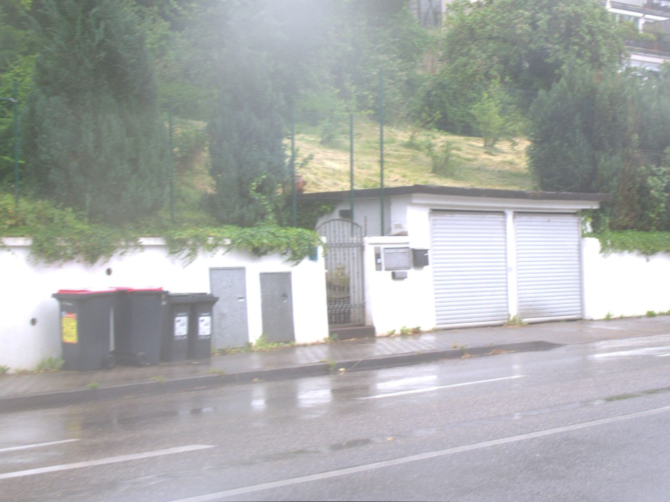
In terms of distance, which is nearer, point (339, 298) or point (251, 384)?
point (251, 384)

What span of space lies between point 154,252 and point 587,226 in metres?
11.9

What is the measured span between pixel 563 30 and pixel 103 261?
20.8 metres

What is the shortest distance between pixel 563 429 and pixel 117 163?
1015cm

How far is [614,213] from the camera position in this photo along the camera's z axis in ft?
97.0

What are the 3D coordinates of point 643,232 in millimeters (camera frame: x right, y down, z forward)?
(6521, -394, 30352)

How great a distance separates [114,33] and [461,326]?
9349 mm

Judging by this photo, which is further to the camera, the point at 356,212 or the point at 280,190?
the point at 356,212

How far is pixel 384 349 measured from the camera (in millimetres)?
24119

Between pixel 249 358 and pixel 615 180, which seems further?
pixel 615 180

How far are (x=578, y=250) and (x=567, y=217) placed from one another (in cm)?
76

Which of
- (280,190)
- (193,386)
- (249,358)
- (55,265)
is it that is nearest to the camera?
(193,386)

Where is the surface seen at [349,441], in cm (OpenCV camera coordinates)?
(10, 140, 1062)

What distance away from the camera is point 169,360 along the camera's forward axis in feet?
62.3

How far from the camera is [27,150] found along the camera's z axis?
77.7ft

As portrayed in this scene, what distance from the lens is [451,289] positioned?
2564cm

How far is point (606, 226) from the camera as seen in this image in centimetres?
2971

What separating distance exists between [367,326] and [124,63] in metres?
6.32

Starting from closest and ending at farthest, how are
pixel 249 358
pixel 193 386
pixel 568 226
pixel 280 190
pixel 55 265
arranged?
1. pixel 193 386
2. pixel 55 265
3. pixel 249 358
4. pixel 280 190
5. pixel 568 226

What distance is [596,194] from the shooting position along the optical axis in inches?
1132

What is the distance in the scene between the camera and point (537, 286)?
2761 centimetres

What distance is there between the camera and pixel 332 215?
2632 cm

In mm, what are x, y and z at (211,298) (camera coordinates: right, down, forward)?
(-1704, 648, 19724)
